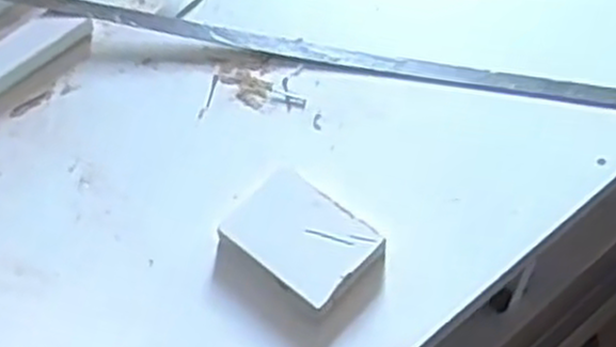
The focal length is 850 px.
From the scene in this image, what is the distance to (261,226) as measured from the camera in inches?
26.86

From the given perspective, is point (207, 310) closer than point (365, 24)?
Yes

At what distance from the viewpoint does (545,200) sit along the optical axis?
2.313 feet

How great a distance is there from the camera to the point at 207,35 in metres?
0.824

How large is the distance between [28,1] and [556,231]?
551mm

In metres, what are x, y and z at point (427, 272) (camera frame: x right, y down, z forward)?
(0.094, 0.078, 0.674)

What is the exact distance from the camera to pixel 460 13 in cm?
84.7

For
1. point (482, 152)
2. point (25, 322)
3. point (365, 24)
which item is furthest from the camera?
point (365, 24)

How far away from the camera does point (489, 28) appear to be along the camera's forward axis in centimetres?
83.4

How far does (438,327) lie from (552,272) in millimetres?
290

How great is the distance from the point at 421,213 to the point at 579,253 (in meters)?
0.280

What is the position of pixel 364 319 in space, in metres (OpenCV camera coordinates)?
(0.043, 0.112, 0.653)

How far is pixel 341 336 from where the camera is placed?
0.645 metres

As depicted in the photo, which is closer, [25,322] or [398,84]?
[25,322]

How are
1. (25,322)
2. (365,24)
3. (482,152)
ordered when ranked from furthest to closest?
(365,24) > (482,152) > (25,322)

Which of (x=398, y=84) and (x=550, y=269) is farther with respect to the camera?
(x=550, y=269)

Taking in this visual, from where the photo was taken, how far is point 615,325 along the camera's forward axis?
1409 millimetres

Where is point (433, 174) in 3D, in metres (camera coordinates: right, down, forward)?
(0.106, 0.001, 0.727)

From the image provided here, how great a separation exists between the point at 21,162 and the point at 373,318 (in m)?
0.345

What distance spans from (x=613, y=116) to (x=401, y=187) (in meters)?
0.201

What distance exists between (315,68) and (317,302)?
248mm

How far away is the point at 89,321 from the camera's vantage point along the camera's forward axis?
2.184 feet

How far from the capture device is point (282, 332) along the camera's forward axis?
65.0cm
